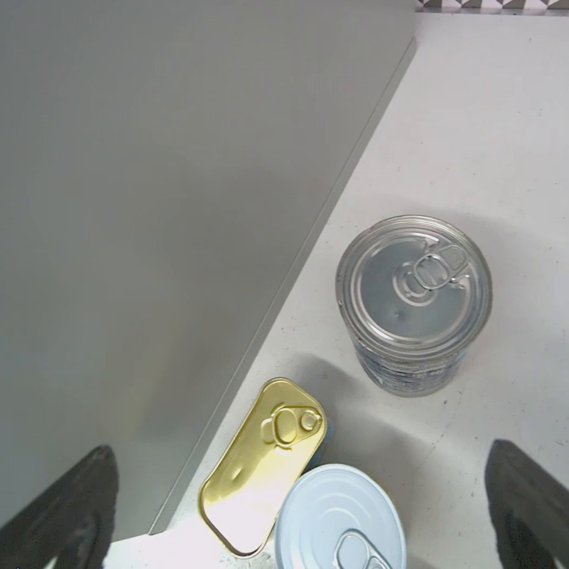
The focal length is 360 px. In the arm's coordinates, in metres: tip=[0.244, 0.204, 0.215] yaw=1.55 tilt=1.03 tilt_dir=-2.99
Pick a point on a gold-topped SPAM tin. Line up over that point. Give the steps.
Gold-topped SPAM tin: at (275, 443)
Spot straight below the gripper: (361, 485)
Offset right in the picture ≈ -0.056 m
Offset up in the picture ≈ 0.023 m
Picture right, in the arm's axes = (cos(yaw), sin(yaw)) = (cos(1.55), sin(1.55)) = (0.021, 1.000)
Picture up, in the arm's axes = (-sin(yaw), cos(yaw)) = (-1.000, 0.021)
Move = offset right × picture right + offset up × picture up = -0.056 × (0.021, 1.000) + 0.023 × (-1.000, 0.021) = (-0.024, -0.056) m
Target = tip + move = (0.244, 0.204) + (-0.024, -0.056) = (0.220, 0.148) m
Distance to move = √((-0.024)² + (-0.056)²) = 0.061 m
Lined up to begin with (within 0.02 m)? 0.061 ≥ 0.02, so no
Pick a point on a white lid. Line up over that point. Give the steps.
White lid: at (336, 502)
Spot straight below the gripper: (361, 485)
Offset right in the picture ≈ -0.016 m
Offset up in the picture ≈ -0.009 m
Picture right, in the arm's axes = (cos(yaw), sin(yaw)) = (cos(1.55), sin(1.55)) = (0.021, 1.000)
Picture up, in the arm's axes = (-sin(yaw), cos(yaw)) = (-1.000, 0.021)
Move = offset right × picture right + offset up × picture up = -0.016 × (0.021, 1.000) + (-0.009) × (-1.000, 0.021) = (0.009, -0.016) m
Target = tip + move = (0.244, 0.204) + (0.009, -0.016) = (0.253, 0.188) m
Distance to move = √(0.009² + (-0.016)²) = 0.018 m
Lined up to begin with (within 0.02 m)? 0.018 < 0.02, so yes
